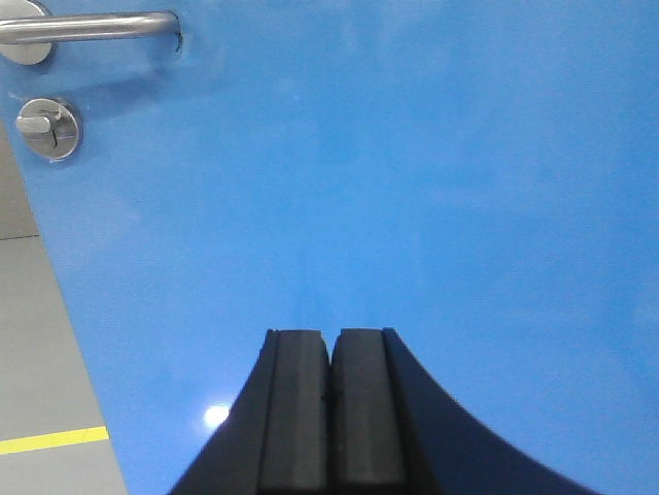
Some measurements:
From the camera's viewpoint, the farther of the point at (280,463) and the point at (92,91) is the point at (92,91).
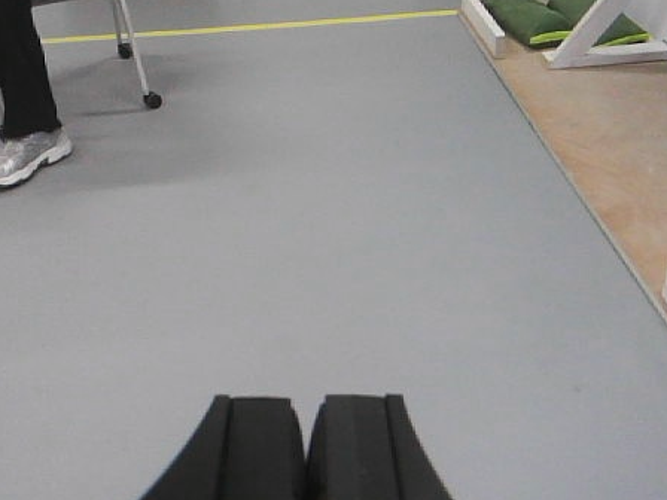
From the camera's viewpoint, the farther of the point at (294,3) and the point at (605,20) is the point at (294,3).
